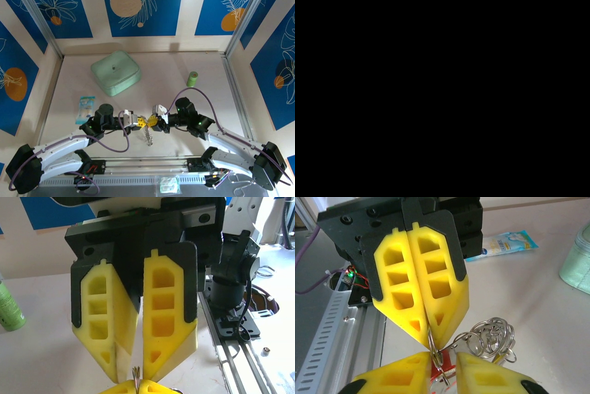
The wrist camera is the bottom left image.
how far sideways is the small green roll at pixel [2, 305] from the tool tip Just about 282 mm to the left.
